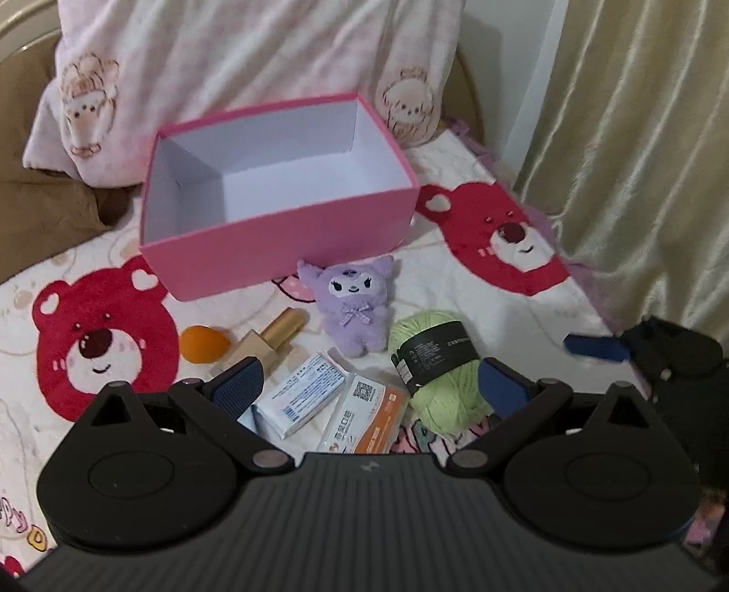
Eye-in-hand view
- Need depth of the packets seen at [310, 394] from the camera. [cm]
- Roughly 30.3 centimetres
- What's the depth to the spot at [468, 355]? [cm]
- Roughly 28.1 centimetres
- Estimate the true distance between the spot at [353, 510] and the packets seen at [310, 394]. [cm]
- Roughly 26.4 centimetres
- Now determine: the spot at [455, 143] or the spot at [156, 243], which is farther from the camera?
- The spot at [455, 143]
